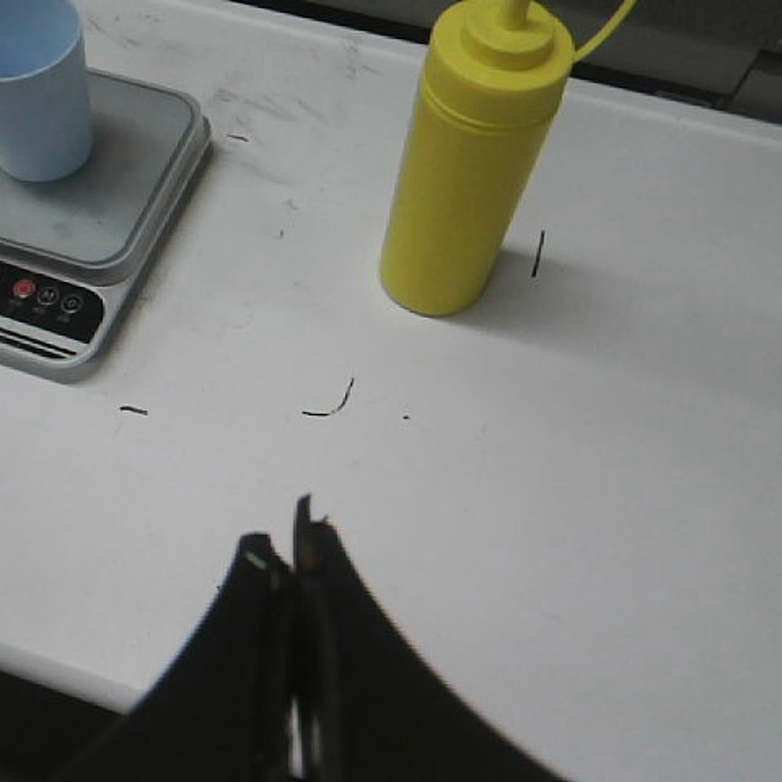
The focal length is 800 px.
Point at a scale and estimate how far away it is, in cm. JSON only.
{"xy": [7, 269], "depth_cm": 45.3}
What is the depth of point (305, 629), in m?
0.089
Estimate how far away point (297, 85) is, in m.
0.568
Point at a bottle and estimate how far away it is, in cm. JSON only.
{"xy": [499, 57], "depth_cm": 32.7}
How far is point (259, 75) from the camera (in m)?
0.572
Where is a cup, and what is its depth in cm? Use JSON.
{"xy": [10, 56], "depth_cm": 43.7}
